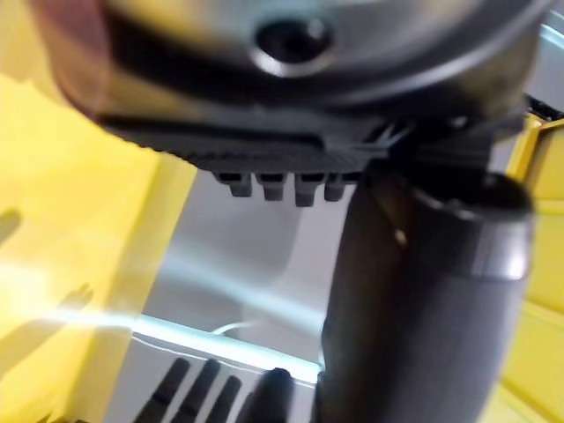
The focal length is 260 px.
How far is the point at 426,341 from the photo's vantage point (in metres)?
0.05

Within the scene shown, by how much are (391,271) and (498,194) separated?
0.080ft

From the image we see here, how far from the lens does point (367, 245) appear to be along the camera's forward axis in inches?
2.27

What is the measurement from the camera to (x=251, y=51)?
44 mm

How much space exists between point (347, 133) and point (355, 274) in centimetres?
3.2

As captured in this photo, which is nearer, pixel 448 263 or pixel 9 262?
pixel 448 263

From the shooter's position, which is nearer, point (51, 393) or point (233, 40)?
point (233, 40)

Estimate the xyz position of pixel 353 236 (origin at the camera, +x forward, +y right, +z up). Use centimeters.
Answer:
(6.3, 1.4, -0.2)

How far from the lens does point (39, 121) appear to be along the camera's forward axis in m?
0.14

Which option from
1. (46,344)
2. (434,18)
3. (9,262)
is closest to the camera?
(434,18)

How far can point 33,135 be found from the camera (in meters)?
0.14

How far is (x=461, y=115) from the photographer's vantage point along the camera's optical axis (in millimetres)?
50

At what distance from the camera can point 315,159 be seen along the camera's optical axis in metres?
0.06

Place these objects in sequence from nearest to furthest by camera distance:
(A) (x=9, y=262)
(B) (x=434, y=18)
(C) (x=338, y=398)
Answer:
(B) (x=434, y=18) < (C) (x=338, y=398) < (A) (x=9, y=262)

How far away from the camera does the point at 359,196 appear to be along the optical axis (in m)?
0.06

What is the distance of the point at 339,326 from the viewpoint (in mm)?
68

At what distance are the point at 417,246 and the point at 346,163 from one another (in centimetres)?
2.8

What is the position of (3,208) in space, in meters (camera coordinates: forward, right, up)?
(0.137, -0.155, 0.010)

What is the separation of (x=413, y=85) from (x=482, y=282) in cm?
3.5

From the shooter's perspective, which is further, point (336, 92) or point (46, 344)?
point (46, 344)

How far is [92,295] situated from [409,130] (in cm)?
33.0

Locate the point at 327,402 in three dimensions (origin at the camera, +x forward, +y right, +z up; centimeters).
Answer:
(7.5, 0.9, -5.0)
